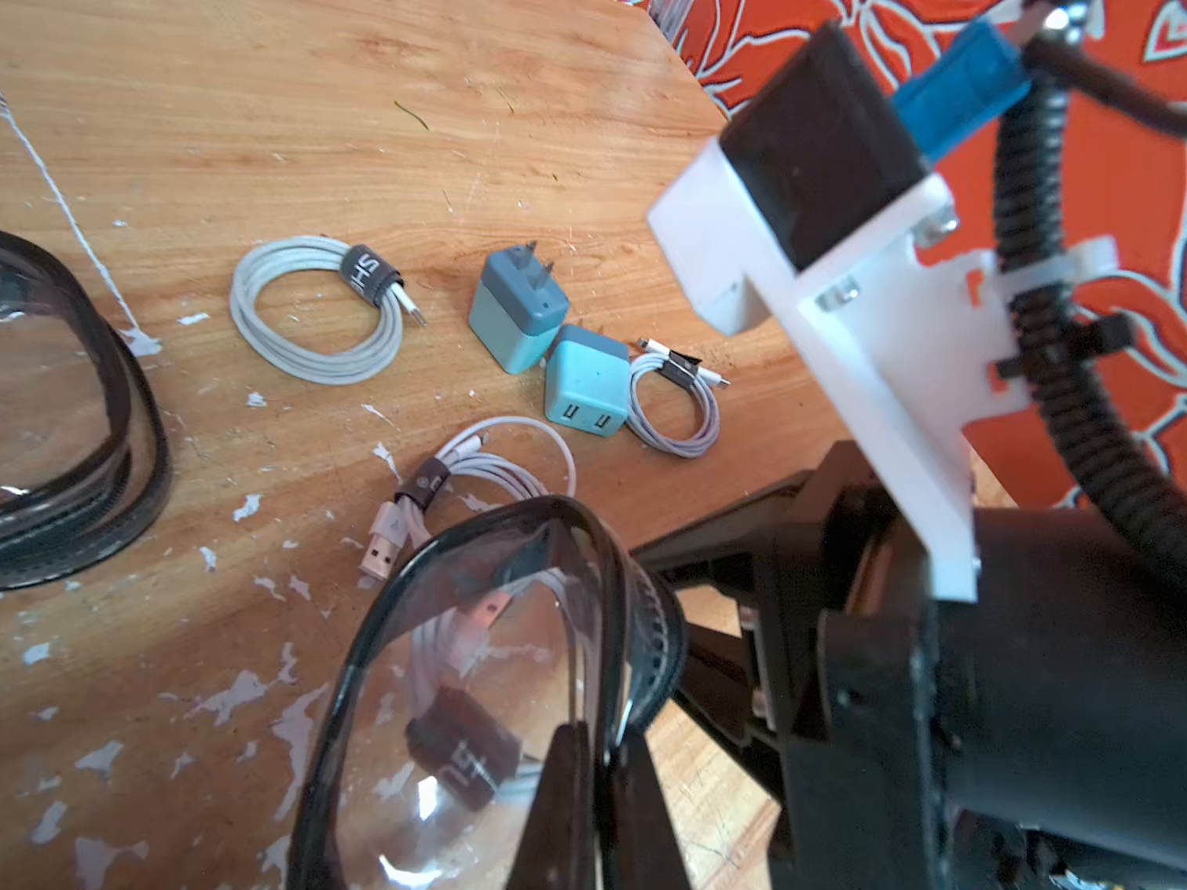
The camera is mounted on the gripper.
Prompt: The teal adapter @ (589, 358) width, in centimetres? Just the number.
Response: 4.5

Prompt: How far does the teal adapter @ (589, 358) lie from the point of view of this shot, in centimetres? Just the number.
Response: 27.6

